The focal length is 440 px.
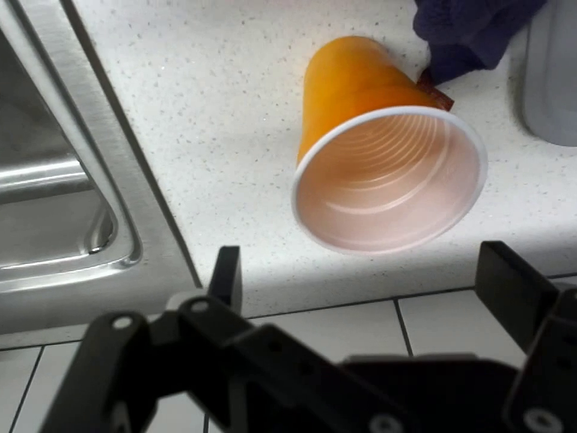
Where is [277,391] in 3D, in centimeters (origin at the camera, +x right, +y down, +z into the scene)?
(-0.2, 3.3, 8.3)

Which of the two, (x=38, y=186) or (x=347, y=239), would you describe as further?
(x=38, y=186)

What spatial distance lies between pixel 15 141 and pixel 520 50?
46.8 cm

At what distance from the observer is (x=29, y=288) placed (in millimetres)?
424

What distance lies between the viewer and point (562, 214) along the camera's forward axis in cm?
40.4

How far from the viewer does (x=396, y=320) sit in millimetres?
461

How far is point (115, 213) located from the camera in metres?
0.371

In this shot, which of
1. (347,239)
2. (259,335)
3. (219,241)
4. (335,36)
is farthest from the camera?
(219,241)

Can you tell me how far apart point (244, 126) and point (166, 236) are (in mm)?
132

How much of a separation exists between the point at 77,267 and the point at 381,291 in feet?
1.007

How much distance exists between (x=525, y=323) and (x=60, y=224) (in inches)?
16.99

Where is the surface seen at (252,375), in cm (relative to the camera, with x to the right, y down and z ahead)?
(-0.7, 3.2, 8.9)

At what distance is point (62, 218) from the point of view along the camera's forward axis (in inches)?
17.49

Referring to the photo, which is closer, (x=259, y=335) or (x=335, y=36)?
(x=259, y=335)

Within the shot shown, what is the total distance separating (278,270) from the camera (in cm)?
43.4

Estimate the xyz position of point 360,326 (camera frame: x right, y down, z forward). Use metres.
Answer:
(0.076, 0.115, 0.463)

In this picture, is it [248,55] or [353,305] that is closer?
[248,55]

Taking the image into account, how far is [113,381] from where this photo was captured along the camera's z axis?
86 millimetres

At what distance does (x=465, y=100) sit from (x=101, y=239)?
33.1 cm

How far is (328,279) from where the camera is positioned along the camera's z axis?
1.475 feet

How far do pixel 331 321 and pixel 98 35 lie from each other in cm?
34.5

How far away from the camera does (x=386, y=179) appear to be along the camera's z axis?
263 mm

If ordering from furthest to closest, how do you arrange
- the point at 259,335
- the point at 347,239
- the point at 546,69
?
1. the point at 546,69
2. the point at 347,239
3. the point at 259,335
